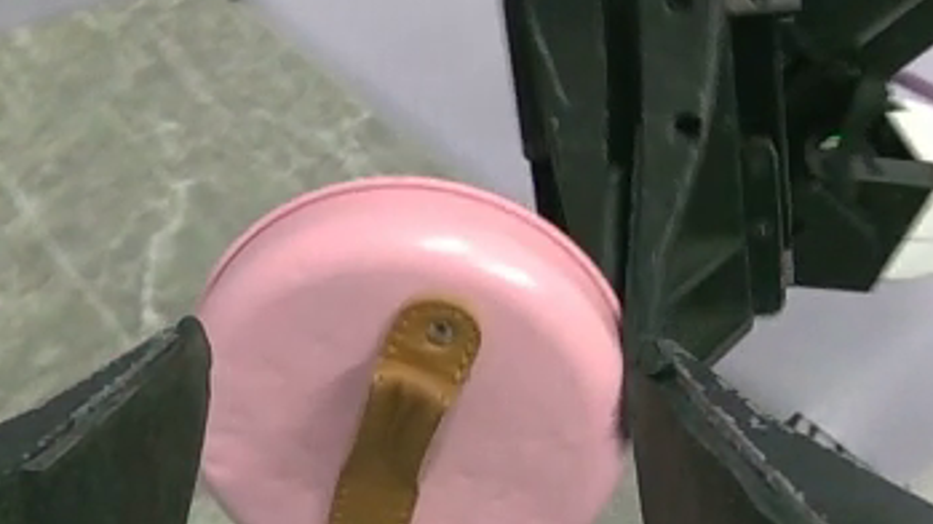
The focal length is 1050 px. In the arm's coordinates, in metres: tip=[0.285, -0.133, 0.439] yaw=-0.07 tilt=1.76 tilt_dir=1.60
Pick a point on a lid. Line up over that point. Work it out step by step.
Lid: at (410, 453)
Where the gripper would land: below the picture
Error right in the picture: about 0.025 m
Error up in the picture: about 0.040 m
Picture right, in the arm's axes = (cos(yaw), sin(yaw)) = (cos(-0.07), sin(-0.07)) = (0.998, -0.070)
Picture up, in the arm's axes = (-sin(yaw), cos(yaw)) = (0.070, 0.998)
Move = error right * picture right + error up * picture up = 0.025 * (0.998, -0.070) + 0.040 * (0.070, 0.998) = (0.028, 0.038) m
Target = tip + move = (0.285, -0.133) + (0.028, 0.038) = (0.313, -0.095) m
Length of the move = sqrt(0.028^2 + 0.038^2) = 0.047 m
Lined up before moving (within 0.02 m)? 0.047 >= 0.02, so no
